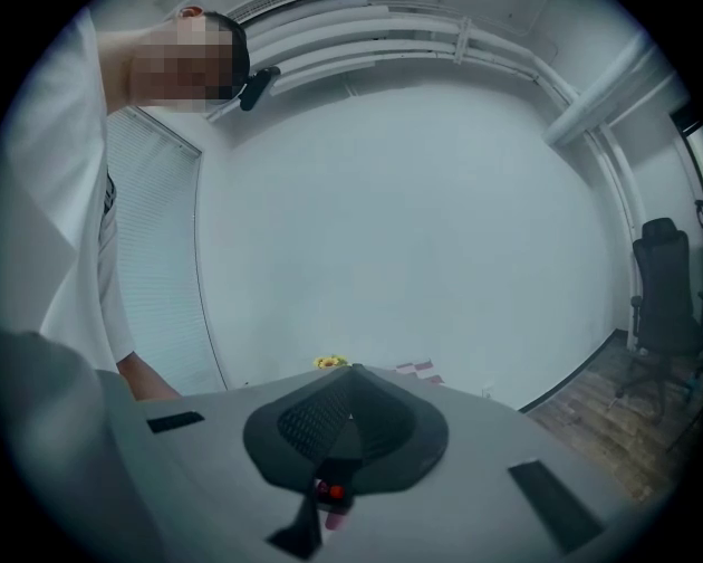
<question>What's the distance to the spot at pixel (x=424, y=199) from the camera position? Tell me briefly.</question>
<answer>Maybe 848 mm.</answer>
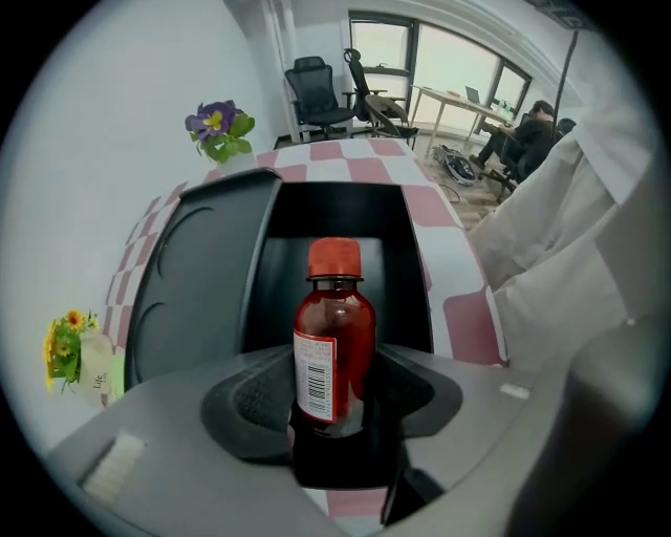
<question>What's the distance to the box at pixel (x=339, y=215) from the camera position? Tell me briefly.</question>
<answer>Maybe 180 mm.</answer>
